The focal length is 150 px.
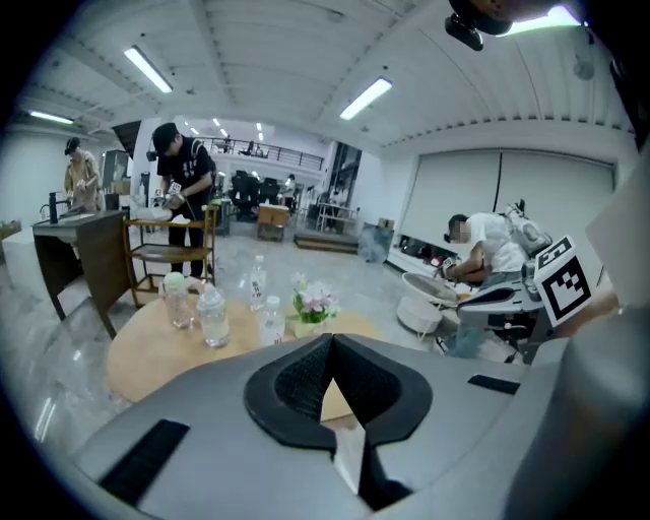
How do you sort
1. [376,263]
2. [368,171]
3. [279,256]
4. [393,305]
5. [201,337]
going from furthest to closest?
[368,171]
[376,263]
[279,256]
[393,305]
[201,337]

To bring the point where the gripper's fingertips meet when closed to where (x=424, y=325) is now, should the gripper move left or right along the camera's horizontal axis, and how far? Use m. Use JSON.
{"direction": "right", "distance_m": 0.830}

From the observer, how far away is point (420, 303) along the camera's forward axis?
1445 millimetres

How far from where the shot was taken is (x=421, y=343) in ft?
3.770

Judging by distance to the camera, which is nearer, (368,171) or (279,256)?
(279,256)

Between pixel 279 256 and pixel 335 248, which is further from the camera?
pixel 335 248

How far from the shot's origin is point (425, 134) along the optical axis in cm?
226.3

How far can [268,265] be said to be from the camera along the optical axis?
6.803ft

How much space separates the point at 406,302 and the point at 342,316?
105.4 cm

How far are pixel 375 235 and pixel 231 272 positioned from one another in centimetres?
260.9

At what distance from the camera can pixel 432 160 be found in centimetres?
241.9

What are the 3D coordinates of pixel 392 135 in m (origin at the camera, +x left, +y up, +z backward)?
(-1.397, 2.692, -2.712)

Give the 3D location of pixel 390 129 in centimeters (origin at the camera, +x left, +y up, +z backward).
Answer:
(-127.0, 265.5, -250.2)

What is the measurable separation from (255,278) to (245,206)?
12.733 ft

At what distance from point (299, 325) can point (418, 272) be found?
2.701 m

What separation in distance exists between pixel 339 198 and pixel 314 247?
182.5 centimetres

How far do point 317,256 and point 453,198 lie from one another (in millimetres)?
2678

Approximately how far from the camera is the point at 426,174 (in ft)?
8.476

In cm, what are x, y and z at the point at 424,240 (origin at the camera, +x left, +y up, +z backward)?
(-183.6, 34.2, -268.9)

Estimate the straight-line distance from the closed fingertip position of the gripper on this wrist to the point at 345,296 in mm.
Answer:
1686

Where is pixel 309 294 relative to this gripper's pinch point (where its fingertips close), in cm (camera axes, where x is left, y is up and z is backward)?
(7.1, -6.2, -37.1)

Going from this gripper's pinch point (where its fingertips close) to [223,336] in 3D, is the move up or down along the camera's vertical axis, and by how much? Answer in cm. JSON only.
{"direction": "down", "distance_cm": 18.6}

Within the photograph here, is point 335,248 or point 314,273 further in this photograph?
point 335,248

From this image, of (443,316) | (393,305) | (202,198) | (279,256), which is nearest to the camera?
(202,198)

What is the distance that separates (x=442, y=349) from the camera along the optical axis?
40.25 inches

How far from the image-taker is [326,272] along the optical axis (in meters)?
2.270

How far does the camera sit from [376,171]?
147.81 inches
